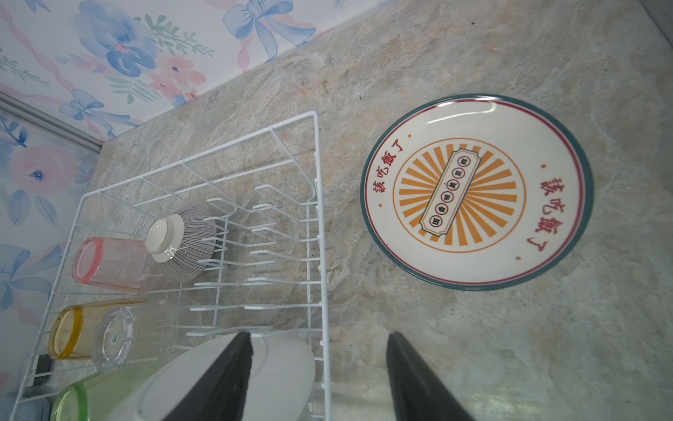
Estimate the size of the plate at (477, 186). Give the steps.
Physical span: about 19.4 cm
Opposite edges: (476, 94), (476, 289)
Span in pixels = 289 - 94 = 195 px
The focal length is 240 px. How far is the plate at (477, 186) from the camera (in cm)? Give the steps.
Distance = focal length * physical span / span in pixels = 240 * 19.4 / 195 = 23.9 cm
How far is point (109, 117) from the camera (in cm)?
66.7
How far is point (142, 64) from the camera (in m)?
0.531
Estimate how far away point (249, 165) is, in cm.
42.9
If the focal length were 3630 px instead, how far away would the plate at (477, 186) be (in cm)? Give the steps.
Distance = focal length * physical span / span in pixels = 3630 * 19.4 / 195 = 361.1 cm
